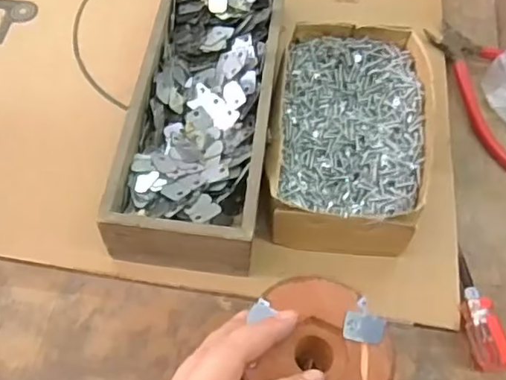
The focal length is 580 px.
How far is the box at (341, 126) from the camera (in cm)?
43.8
